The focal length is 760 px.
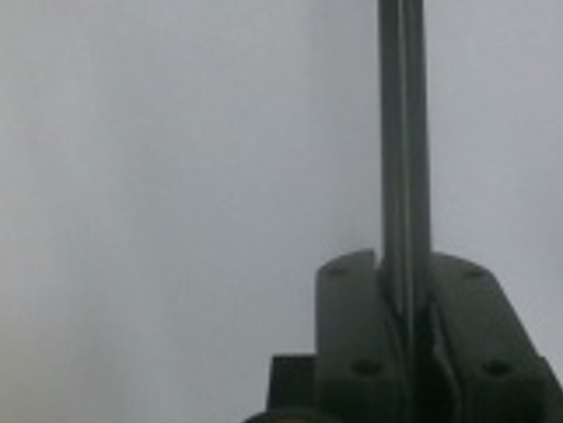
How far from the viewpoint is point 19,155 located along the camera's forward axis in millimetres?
184

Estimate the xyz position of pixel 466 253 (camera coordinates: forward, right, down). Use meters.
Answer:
(0.155, 0.039, 0.009)

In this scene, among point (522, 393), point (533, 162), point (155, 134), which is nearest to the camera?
point (522, 393)

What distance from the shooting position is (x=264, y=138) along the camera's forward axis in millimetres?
171

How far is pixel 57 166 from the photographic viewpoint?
0.593ft

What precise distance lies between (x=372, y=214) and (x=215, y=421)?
2.17 inches

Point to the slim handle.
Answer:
(400, 61)

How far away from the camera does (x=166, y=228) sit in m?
0.172

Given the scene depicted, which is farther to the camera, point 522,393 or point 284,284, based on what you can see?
point 284,284

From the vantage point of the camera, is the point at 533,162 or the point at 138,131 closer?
the point at 533,162

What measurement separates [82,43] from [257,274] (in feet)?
0.232

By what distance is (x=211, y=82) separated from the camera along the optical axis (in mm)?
176

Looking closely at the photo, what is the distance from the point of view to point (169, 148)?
175 mm

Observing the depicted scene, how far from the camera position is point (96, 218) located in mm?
176

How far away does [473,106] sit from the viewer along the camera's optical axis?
161mm

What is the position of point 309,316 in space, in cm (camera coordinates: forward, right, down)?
(16.0, 0.6, 2.2)

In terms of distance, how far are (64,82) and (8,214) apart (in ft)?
0.111
